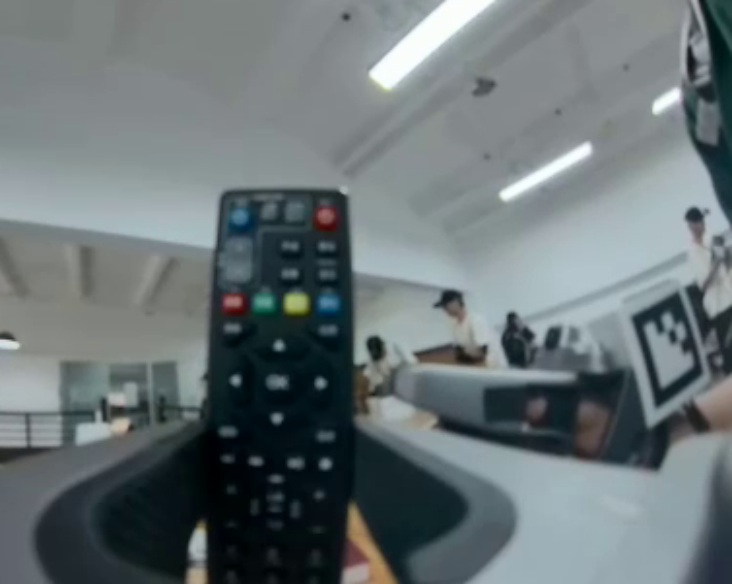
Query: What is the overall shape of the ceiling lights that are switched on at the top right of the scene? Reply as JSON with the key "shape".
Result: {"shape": "long straight bar"}
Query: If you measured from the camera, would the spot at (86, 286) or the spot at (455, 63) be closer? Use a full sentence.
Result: Comparing how far the spot at (86, 286) and the spot at (455, 63) are from the camera, the nearer is the spot at (455, 63).
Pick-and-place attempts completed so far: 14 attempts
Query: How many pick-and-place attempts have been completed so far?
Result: 14 attempts
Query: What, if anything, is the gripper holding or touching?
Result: It appears to be holding a black remote control.
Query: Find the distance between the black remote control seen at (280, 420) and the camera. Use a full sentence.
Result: The distance from the camera to the black remote control seen at (280, 420) is 0.09 m.
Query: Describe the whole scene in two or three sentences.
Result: A dark handheld device covered in buttons stands upright in front of the camera, framed by the gripper's grey and white parts. Behind it is a bright indoor room with white walls, a sloped ceiling and long strip lights. Several people are in the background, and a black-and-white square marker is on the right.
